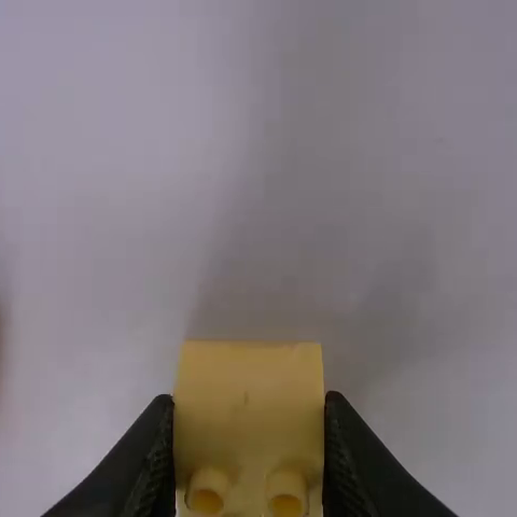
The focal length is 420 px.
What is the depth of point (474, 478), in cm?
11.1
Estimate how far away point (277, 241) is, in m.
0.09
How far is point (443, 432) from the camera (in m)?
0.10
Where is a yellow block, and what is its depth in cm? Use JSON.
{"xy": [248, 424], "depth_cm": 8.5}
